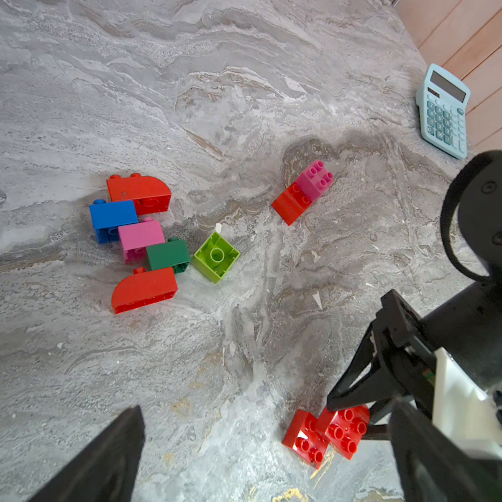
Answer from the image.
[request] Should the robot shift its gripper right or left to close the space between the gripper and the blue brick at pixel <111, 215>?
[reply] left
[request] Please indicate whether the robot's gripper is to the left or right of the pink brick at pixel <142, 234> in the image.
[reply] right
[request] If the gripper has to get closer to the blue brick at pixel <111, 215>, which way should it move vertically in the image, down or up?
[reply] up
